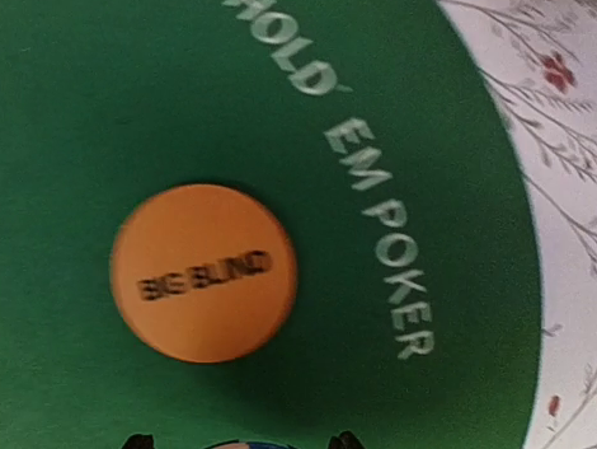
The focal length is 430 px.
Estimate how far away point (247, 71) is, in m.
0.113
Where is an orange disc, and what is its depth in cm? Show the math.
Location: (202, 260)
Opposite edges: (112, 274), (295, 274)
Size in pixels = 295 - 112 = 183 px
Physical size ≈ 5.0 cm
Depth = focal length × physical size / size in pixels = 430 × 5.0 / 183 = 11.7 cm
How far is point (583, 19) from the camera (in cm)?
10.8
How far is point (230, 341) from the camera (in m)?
0.115
